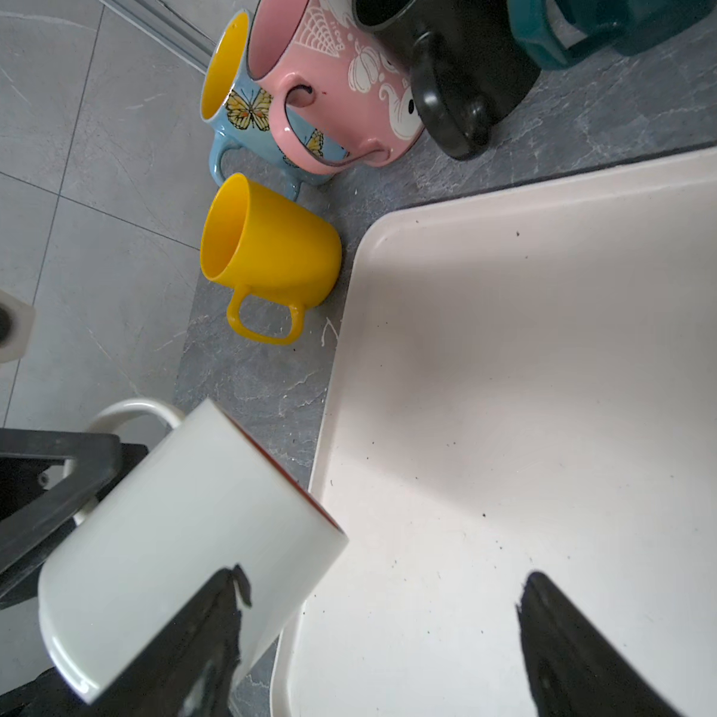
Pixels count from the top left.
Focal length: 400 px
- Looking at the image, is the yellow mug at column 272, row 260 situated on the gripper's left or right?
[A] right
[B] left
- B
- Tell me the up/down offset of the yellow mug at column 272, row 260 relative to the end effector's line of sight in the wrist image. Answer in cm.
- Up 1.1 centimetres
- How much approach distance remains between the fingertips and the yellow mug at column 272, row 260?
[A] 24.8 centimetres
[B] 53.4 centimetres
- A
